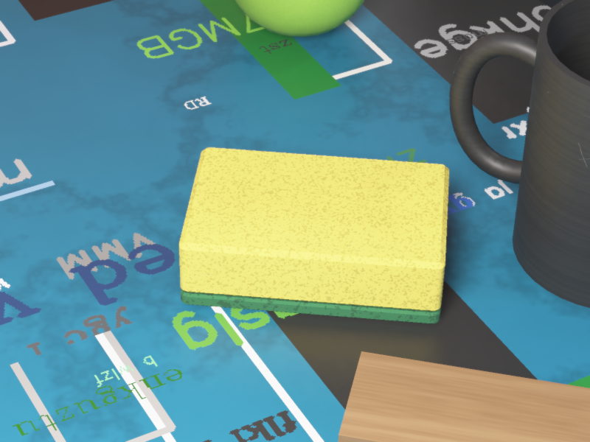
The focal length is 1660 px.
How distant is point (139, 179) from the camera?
74.0cm

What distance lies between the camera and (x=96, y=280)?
0.69m

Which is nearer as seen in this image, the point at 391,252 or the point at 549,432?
the point at 549,432

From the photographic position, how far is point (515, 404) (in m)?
0.59

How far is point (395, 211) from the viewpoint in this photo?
67.4 cm

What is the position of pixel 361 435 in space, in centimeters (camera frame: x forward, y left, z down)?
(57.7, -2.3, 7.4)

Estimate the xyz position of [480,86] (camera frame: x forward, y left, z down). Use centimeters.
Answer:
(80.2, -8.9, -6.5)

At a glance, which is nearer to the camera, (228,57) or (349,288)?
(349,288)

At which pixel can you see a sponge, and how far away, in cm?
[316, 235], 66.1 cm

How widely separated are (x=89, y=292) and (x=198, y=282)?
48mm

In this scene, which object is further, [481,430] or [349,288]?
[349,288]

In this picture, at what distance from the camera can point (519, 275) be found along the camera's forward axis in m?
0.69

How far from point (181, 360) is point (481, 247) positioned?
143 mm

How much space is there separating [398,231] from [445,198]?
3.1 centimetres

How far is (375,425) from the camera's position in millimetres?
581

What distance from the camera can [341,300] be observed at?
66.4 cm

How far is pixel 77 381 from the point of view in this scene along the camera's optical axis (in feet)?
2.10

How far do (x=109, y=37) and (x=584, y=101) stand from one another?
0.29 m
